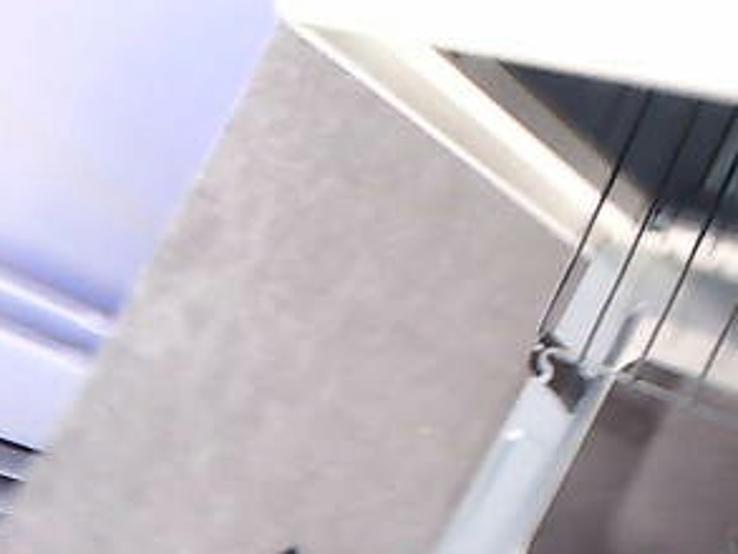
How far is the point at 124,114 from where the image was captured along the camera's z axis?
1.312 metres

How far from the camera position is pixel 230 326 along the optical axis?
0.620 meters

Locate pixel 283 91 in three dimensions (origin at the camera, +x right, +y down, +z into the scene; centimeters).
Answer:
(-4.8, -10.6, 67.5)

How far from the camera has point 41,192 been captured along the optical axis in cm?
129.3

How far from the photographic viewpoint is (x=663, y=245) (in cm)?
40.0

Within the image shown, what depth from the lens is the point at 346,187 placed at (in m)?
0.602

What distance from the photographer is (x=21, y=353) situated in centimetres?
134.1

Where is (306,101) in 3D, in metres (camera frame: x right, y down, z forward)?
(-0.034, -0.097, 0.656)

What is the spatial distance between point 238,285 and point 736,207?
0.312 metres

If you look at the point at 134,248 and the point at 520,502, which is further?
the point at 134,248

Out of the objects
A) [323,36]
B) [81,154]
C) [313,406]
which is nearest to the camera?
[323,36]

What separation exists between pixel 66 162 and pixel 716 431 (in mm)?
1014

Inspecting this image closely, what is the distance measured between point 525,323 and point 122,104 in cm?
90.9

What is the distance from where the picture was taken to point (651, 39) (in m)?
0.222

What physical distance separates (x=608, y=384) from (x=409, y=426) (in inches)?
4.87

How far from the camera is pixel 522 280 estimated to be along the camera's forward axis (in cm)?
49.4

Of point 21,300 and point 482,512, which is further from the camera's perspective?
point 21,300

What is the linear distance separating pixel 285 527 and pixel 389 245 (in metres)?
0.144

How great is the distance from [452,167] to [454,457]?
5.87 inches

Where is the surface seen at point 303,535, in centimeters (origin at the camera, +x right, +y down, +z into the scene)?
(-3.0, 11.8, 52.3)

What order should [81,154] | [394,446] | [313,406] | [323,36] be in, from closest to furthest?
[323,36] < [394,446] < [313,406] < [81,154]

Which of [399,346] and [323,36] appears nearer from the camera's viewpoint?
[323,36]

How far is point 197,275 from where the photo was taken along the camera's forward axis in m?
0.657
